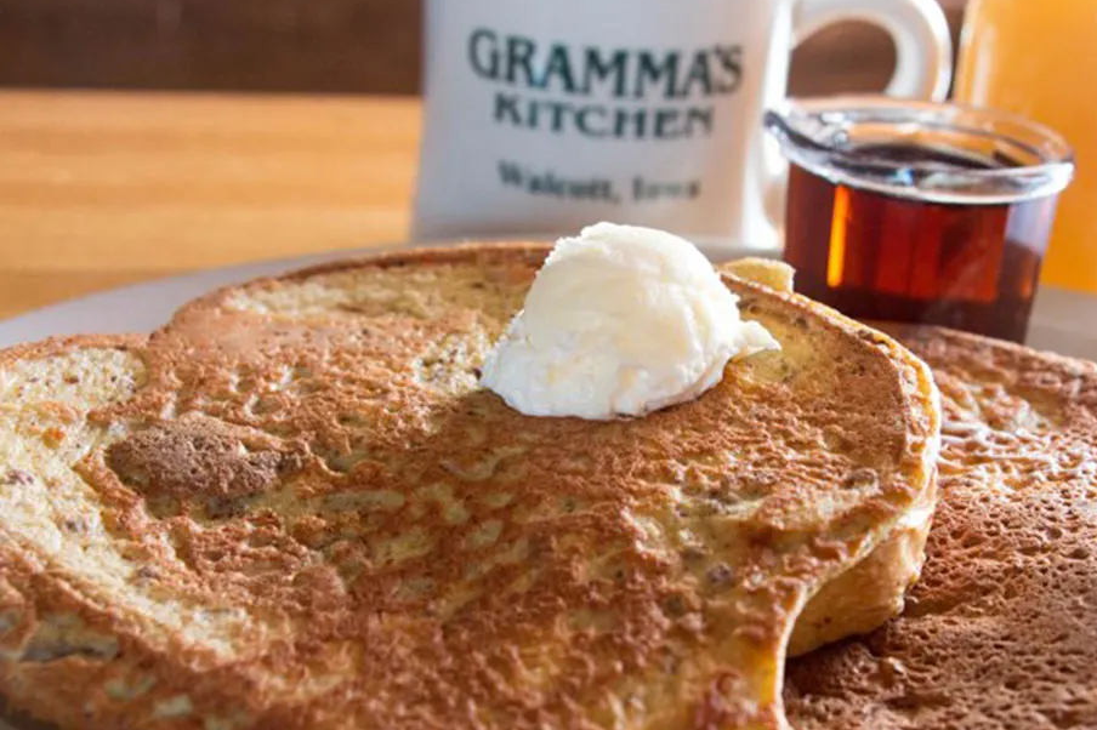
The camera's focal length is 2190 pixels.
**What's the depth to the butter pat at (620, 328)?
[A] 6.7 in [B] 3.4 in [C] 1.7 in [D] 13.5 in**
[D]

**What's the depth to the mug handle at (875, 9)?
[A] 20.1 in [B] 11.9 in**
[A]

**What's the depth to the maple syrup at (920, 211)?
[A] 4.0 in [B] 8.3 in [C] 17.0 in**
[C]

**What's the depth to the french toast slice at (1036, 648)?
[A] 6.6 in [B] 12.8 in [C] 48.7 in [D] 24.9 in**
[B]

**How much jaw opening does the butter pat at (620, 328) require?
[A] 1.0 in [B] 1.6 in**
[B]

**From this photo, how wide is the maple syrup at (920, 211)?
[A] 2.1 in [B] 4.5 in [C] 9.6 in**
[A]

